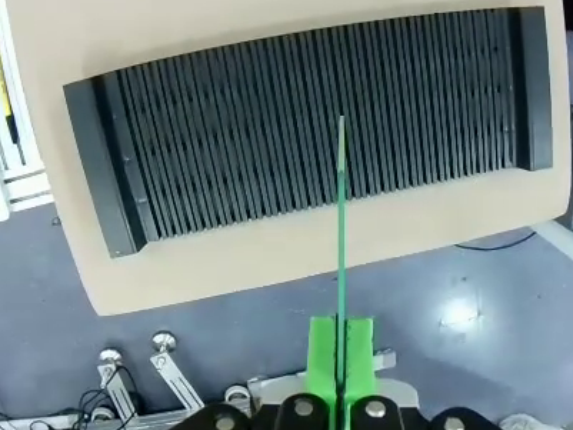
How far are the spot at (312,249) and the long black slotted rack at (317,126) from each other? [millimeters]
~142 millimeters
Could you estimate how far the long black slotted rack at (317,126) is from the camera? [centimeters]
~50.2 centimeters
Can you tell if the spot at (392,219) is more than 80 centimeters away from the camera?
no
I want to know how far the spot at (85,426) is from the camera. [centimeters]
~156.4 centimeters
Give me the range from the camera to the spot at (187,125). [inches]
~19.3 inches
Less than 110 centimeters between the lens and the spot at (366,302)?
no
